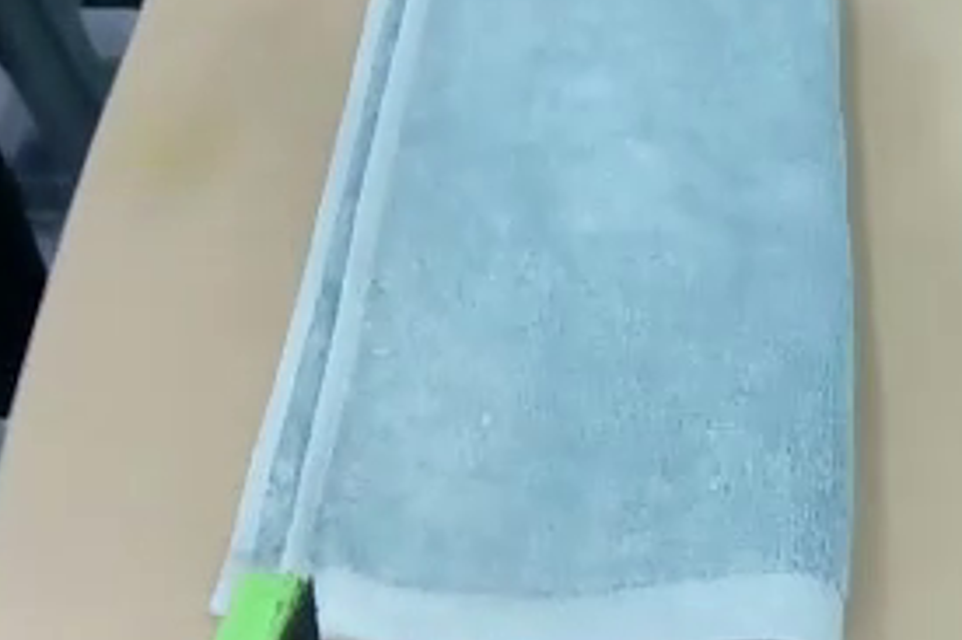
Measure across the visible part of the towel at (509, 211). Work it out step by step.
Physical size ≈ 17.5 cm
Opposite edges: (322, 199), (849, 234)
Size in the image = sqrt((849 - 322)^2 + (234 - 199)^2) = 528 px
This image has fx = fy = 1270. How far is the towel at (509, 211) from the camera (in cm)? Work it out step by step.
Depth = focal length * physical size / size in the image = 1270 * 17.5 / 528 = 42.1 cm
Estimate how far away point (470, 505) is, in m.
0.356
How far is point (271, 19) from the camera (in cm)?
46.6
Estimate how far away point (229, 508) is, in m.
0.356
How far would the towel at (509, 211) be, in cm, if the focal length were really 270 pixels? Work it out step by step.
Depth = focal length * physical size / size in the image = 270 * 17.5 / 528 = 8.9 cm
